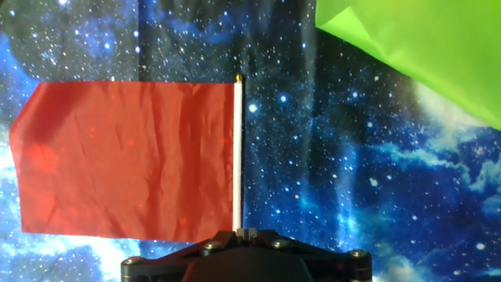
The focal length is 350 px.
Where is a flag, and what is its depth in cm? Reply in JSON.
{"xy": [126, 147], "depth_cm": 44.4}
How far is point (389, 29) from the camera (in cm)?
37.0
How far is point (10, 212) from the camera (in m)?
0.470
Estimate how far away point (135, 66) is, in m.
0.432
